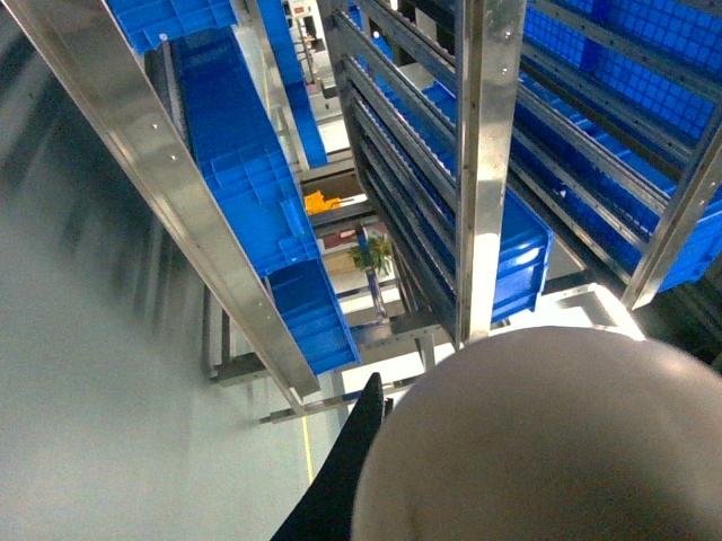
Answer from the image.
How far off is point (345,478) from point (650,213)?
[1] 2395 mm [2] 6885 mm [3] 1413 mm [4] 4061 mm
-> [3] 1413 mm
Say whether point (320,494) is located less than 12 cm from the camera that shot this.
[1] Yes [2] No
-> [1] Yes
